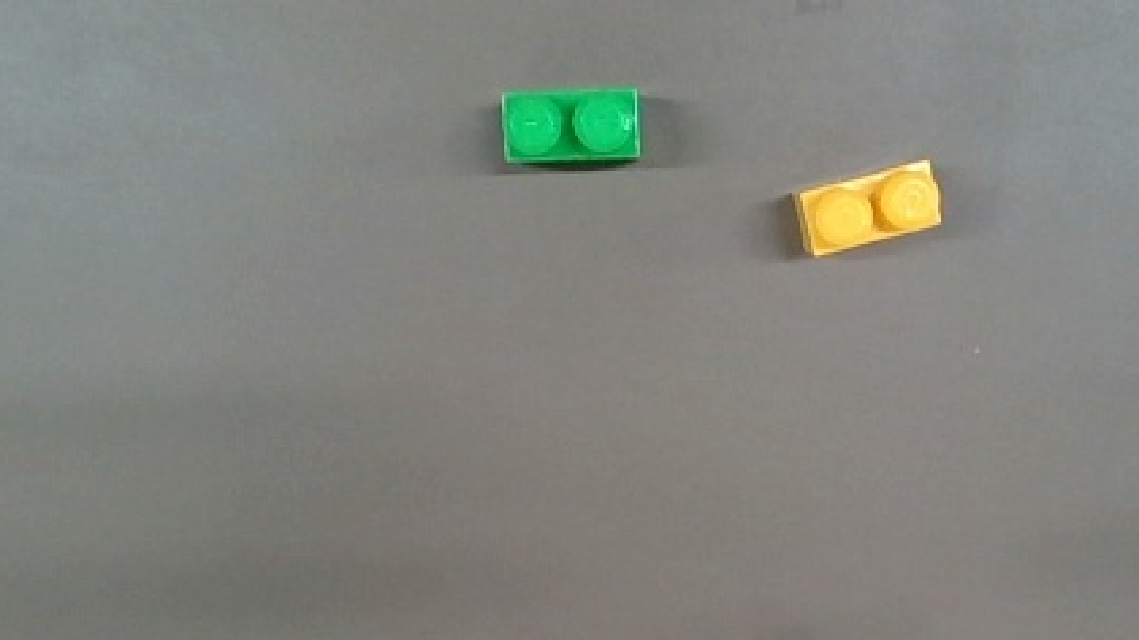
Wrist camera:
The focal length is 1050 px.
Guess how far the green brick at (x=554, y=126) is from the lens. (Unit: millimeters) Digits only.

470

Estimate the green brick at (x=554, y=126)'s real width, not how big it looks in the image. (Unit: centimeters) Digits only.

3.1

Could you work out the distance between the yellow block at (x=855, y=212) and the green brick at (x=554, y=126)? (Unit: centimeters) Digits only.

14.3

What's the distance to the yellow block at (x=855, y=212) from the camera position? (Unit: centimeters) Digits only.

48.5

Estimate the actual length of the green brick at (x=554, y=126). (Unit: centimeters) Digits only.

5.9

